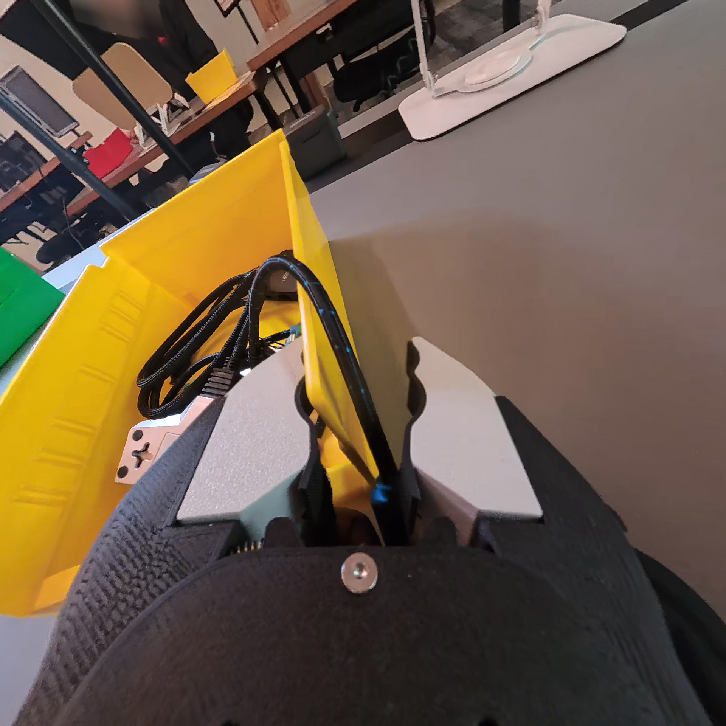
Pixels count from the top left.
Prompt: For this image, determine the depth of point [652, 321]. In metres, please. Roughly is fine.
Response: 0.16 metres

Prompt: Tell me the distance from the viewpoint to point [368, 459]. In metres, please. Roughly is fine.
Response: 0.12 metres

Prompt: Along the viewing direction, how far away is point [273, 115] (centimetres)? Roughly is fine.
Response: 162 centimetres

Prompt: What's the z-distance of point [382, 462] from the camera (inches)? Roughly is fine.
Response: 4 inches

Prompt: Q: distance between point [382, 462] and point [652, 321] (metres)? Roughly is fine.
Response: 0.17 metres

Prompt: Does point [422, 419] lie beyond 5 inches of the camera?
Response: nope

